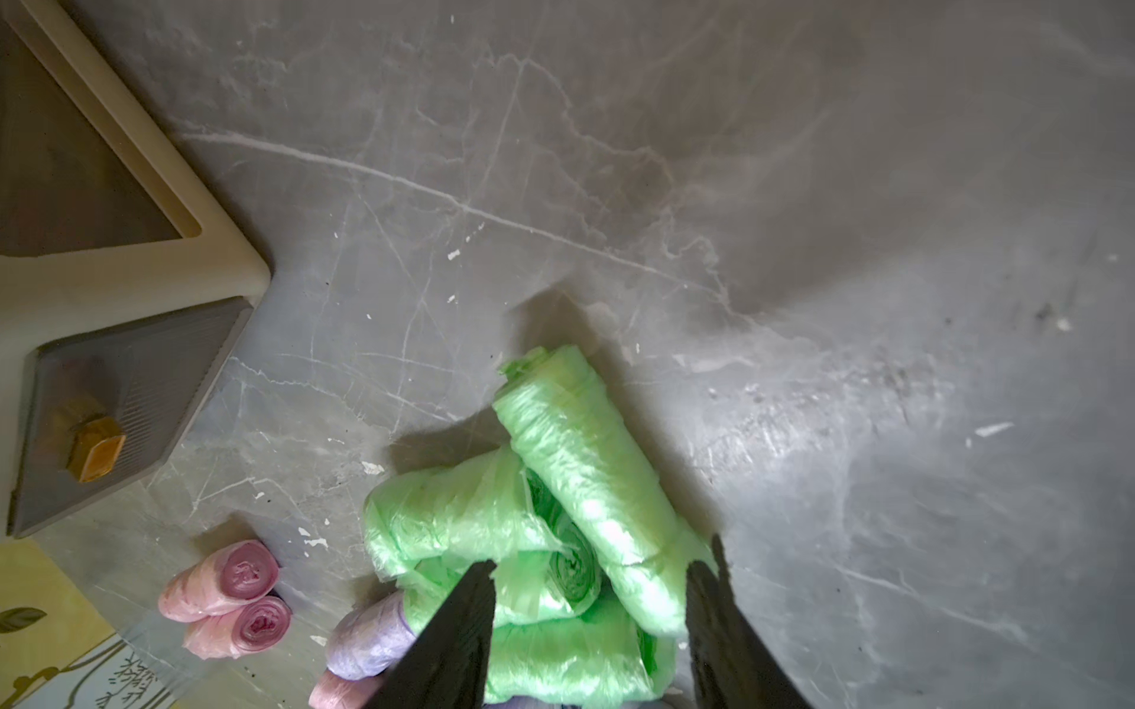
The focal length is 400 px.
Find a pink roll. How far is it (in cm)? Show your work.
Pixel: (234, 577)
Opposite edges: (205, 558), (229, 611)
Size in the image = √((229 - 205)² + (611 - 558)²) = 58 px
True size ≈ 3.9 cm
Distance from the camera = focal length · true size / size in the image = 400 · 3.9 / 58 = 26.9 cm
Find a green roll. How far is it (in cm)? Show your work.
Pixel: (573, 441)
Opposite edges: (570, 515), (650, 464)
Size in the image = √((650 - 570)² + (515 - 464)²) = 95 px
True size ≈ 3.4 cm
Distance from the camera = focal length · true size / size in the image = 400 · 3.4 / 95 = 14.3 cm
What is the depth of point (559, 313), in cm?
15.4
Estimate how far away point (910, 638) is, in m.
0.15
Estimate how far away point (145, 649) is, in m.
0.52
